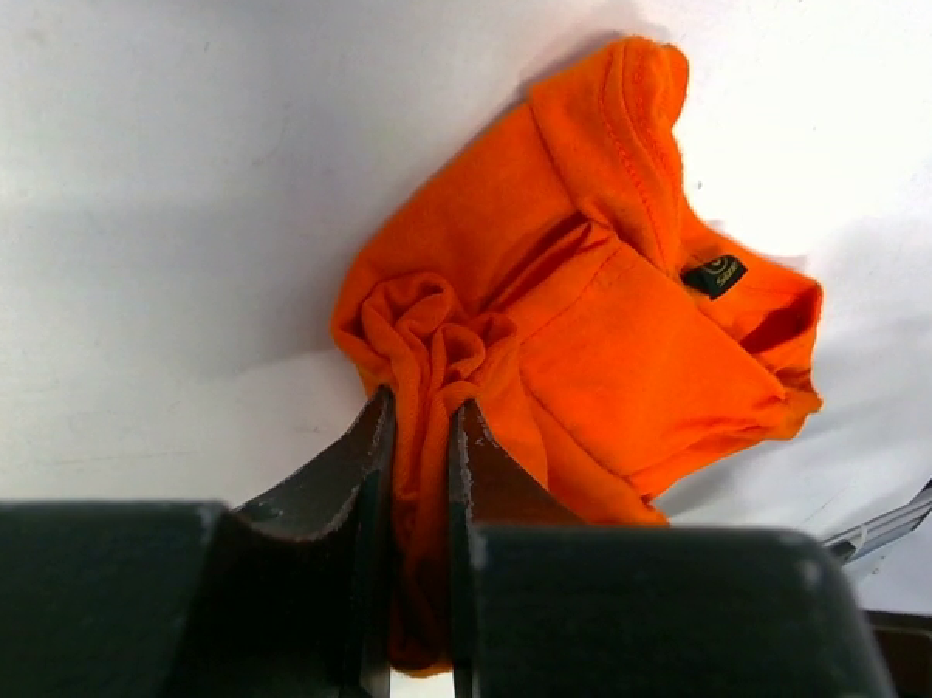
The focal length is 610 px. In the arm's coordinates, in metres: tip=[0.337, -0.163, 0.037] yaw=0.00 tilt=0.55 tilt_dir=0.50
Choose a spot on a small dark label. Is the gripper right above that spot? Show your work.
Small dark label: at (714, 276)
Going straight down, the gripper lands at: (389, 344)
Error right in the image ≈ 0.108 m
Error up in the image ≈ 0.001 m
Image right, in the arm's axes = (cos(yaw), sin(yaw)) = (cos(0.00), sin(0.00)) = (1.000, 0.000)
Image up, in the arm's axes = (-sin(yaw), cos(yaw)) = (0.000, 1.000)
Move = error right × image right + error up × image up = 0.108 × (1.000, 0.000) + 0.001 × (0.000, 1.000) = (0.108, 0.001) m
Goal = tip + move = (0.337, -0.163) + (0.108, 0.001) = (0.445, -0.162) m
Distance to move = √(0.108² + 0.001²) = 0.108 m
Lined up (within 0.02 m)? 0.108 ≥ 0.02, so no
